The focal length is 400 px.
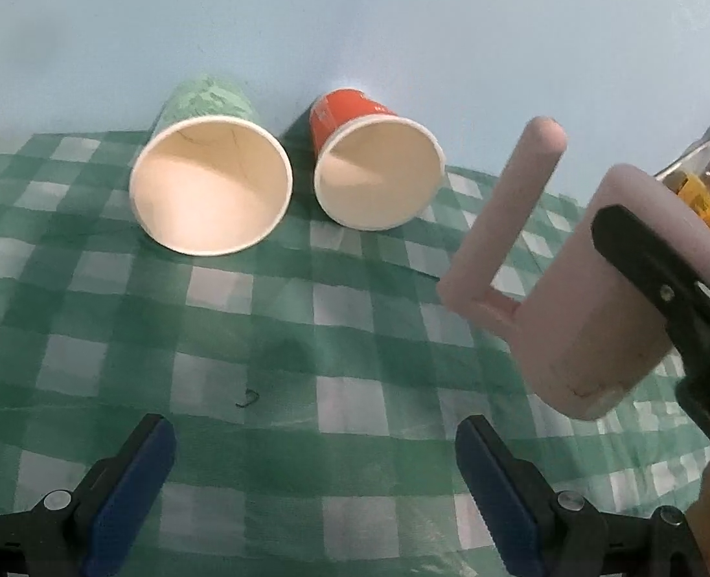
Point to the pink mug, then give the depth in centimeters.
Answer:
[595,319], 12.8 centimeters

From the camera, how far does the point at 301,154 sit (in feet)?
1.043

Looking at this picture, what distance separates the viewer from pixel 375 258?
26.5 centimetres

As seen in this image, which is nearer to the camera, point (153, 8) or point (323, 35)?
point (153, 8)

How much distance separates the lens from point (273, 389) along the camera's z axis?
183 mm

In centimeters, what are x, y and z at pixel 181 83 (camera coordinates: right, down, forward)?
(-12.9, -16.2, 25.7)

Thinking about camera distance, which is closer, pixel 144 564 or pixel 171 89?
pixel 144 564

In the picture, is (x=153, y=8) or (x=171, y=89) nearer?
(x=153, y=8)

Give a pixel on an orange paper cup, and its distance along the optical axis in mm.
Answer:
[374,170], 308 mm

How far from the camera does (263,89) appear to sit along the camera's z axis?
28.8 cm

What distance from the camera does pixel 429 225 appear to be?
312mm

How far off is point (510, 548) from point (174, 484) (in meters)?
0.132

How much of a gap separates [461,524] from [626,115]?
455 mm

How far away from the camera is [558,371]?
14.6 cm

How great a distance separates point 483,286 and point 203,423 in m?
0.139

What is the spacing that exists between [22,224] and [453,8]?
351 mm

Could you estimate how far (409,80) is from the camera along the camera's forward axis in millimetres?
307

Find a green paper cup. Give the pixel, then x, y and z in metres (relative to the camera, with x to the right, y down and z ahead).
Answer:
(212, 183), at (-0.091, -0.069, 0.242)

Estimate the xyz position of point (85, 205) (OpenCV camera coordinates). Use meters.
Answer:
(-0.172, -0.057, 0.212)

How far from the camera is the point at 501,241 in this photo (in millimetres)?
159
